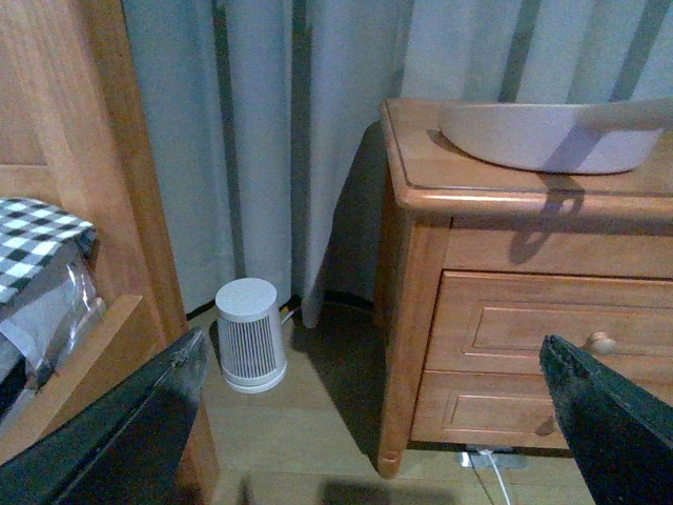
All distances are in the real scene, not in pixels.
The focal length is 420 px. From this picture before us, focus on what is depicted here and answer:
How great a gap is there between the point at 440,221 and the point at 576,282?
0.168m

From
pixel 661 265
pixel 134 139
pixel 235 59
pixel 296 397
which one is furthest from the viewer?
pixel 296 397

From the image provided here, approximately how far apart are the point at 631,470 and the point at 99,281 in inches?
15.67

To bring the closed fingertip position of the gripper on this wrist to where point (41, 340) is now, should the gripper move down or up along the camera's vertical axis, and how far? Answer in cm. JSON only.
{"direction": "down", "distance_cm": 3.5}

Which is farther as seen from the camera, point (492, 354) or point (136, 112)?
point (492, 354)

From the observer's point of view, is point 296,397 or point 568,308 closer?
point 568,308

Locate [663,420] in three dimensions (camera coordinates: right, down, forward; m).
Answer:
(0.056, 0.028, 0.071)

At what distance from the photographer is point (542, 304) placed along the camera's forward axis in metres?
0.454

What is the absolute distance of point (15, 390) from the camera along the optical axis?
0.271 meters

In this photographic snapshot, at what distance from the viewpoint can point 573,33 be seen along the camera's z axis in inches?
23.50

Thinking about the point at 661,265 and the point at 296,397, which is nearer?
the point at 661,265

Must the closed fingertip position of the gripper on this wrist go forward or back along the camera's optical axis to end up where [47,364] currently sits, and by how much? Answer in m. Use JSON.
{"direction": "forward", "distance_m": 0.189}

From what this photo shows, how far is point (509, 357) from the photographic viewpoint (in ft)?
1.639

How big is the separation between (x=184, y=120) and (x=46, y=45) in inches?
18.31

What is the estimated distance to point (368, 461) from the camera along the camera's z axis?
691mm

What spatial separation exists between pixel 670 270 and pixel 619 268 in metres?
0.051

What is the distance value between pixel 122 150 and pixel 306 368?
0.661m

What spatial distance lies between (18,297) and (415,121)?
1.669ft

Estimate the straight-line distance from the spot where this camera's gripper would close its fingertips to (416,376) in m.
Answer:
0.443

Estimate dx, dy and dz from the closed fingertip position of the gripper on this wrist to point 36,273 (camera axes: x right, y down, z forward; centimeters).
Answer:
(-19.8, -1.2, 16.1)

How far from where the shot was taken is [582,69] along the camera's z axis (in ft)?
2.180

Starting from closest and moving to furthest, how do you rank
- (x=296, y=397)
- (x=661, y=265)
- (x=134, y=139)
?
(x=134, y=139) → (x=661, y=265) → (x=296, y=397)

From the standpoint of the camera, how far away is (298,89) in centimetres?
72.9

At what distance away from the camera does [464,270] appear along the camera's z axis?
441mm

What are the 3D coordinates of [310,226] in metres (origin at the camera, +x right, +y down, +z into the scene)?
(-0.048, -0.060, 0.808)

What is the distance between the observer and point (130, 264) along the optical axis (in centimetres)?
36.7

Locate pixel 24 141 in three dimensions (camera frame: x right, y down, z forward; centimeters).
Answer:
(-23.3, -8.8, 31.2)
